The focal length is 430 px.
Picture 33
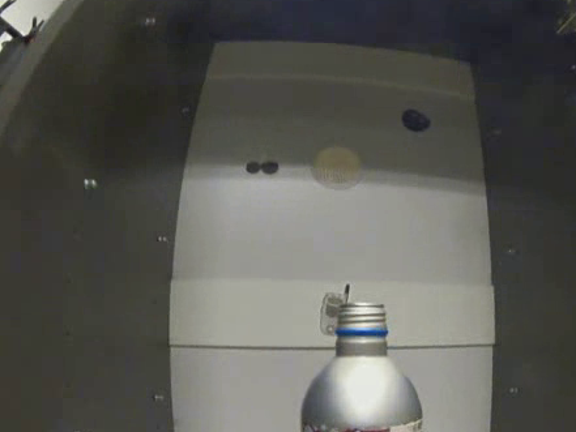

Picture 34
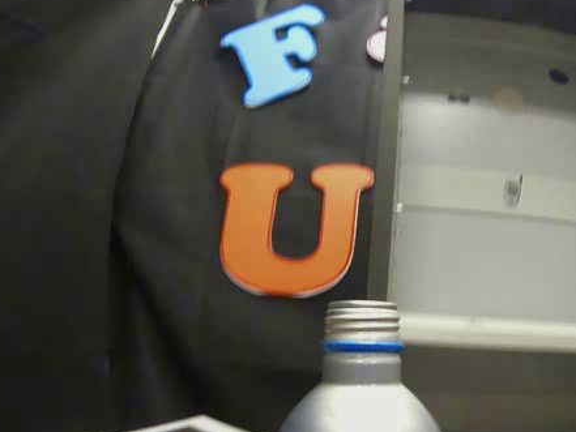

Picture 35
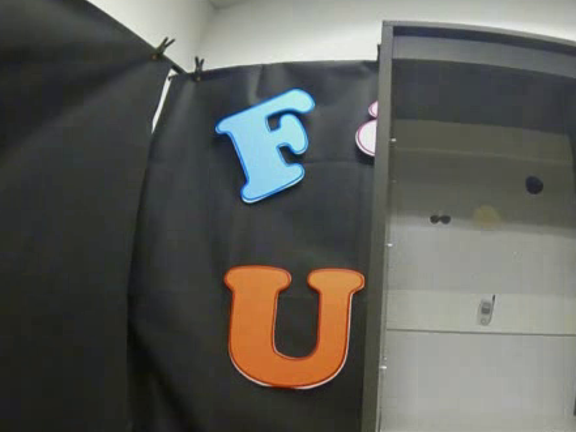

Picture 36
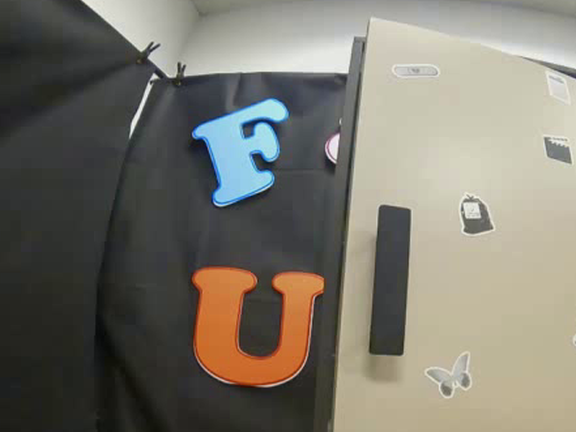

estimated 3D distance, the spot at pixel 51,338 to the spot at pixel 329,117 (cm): 93.7
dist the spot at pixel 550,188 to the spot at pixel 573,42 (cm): 140.8
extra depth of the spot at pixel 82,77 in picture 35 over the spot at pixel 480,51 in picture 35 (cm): 42.9
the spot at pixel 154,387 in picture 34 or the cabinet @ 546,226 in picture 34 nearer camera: cabinet @ 546,226 in picture 34
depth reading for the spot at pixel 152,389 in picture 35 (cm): 84.8
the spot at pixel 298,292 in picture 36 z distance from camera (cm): 88.5
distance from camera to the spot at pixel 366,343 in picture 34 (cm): 11.7
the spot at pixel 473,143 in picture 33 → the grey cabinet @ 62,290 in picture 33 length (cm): 46.1
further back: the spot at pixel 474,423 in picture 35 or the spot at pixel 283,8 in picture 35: spot at pixel 283,8 in picture 35
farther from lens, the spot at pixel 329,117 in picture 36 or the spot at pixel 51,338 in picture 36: spot at pixel 329,117 in picture 36
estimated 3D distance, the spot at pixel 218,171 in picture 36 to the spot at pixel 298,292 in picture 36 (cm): 43.6
